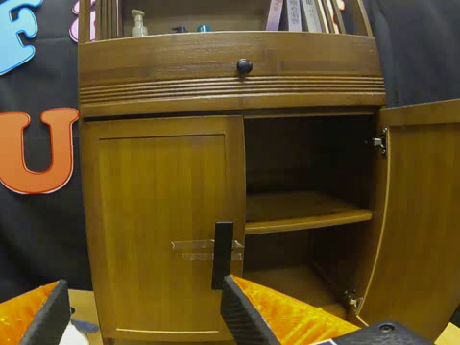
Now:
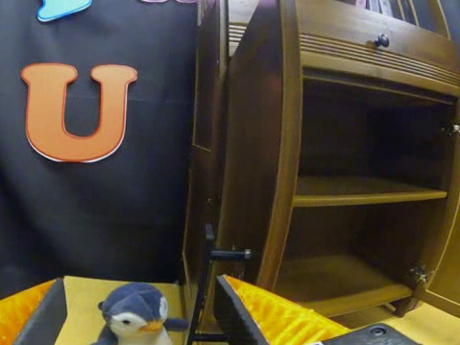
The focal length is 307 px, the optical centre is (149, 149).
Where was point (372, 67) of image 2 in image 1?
[231, 98]
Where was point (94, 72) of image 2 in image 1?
[43, 116]
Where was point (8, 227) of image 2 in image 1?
out of view
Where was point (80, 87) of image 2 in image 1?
[33, 131]
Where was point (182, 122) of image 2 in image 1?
hidden
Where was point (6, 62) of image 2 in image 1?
out of view
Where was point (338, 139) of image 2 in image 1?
[272, 157]
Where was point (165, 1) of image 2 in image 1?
hidden
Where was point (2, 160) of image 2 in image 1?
out of view
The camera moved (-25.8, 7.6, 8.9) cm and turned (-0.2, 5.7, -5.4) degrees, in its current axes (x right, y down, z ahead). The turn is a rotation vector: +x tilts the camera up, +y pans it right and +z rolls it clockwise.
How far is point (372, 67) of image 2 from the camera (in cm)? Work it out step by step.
Same point in image 1: (231, 98)
Lens distortion: too large to triangulate
Depth by eye: about 38.8 cm
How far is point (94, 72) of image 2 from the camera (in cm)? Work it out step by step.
Same point in image 1: (43, 116)
Lens distortion: too large to triangulate
Depth by eye: about 77.3 cm
